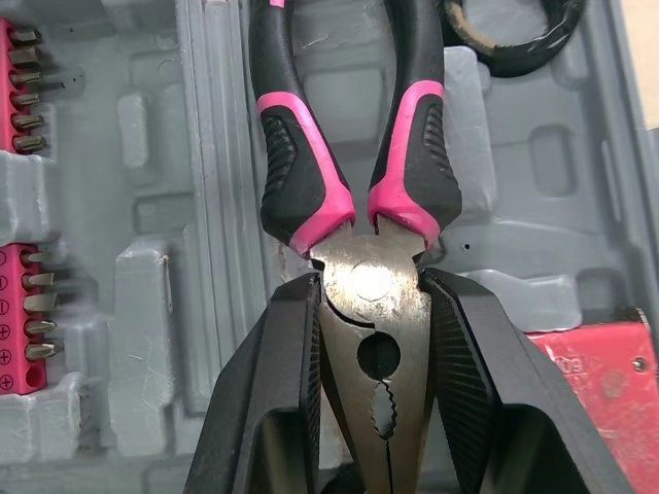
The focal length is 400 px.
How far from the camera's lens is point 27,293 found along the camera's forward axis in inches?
5.13

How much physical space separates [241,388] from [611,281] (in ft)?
0.395

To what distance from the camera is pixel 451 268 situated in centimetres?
12.9

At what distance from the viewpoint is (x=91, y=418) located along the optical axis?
12.9 centimetres

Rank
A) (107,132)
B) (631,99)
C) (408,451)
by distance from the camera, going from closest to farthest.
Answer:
1. (408,451)
2. (631,99)
3. (107,132)

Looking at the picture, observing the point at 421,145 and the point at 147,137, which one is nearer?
the point at 421,145

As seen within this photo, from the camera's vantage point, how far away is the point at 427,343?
0.086m

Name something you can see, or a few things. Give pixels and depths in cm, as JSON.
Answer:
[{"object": "red tape measure", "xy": [593, 381], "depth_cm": 11.3}, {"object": "black-and-pink pliers", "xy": [310, 155], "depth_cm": 9.6}]

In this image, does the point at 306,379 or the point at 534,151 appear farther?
the point at 534,151

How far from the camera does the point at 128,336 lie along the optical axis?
124 mm

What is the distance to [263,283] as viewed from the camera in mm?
122

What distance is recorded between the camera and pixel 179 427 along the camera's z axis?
0.124 metres

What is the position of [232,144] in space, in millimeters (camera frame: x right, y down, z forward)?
(-31, -32, 126)

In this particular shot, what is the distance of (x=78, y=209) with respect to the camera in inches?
5.52

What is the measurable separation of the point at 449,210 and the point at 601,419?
0.074 m

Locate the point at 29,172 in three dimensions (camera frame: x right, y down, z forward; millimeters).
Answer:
(-98, -25, 132)

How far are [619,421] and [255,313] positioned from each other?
10.5cm

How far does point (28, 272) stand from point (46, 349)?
0.026 metres
